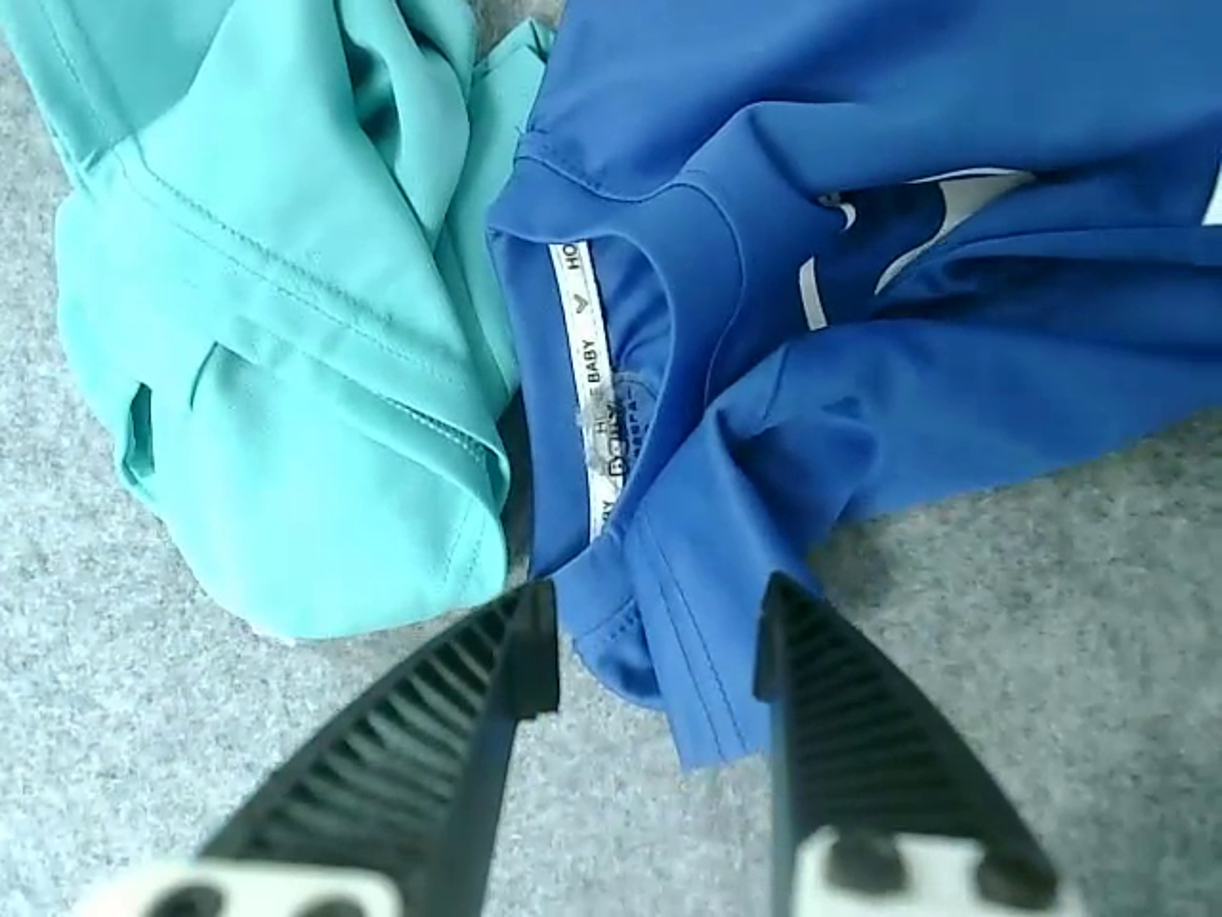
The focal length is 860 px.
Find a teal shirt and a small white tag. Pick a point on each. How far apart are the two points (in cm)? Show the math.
Teal shirt: pixel (287, 325), depth ≈ 22.0 cm
Small white tag: pixel (604, 444), depth ≈ 23.0 cm
Offset across the image ≈ 8.6 cm
Depth offset = 23.0 - 22.0 = 1.0 cm
Distance = √(offset across the image² + depth offset²) = √(8.6² + 1.0²) = 8.7 cm
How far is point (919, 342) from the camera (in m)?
0.21
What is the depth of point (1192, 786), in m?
0.23
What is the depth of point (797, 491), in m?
0.22
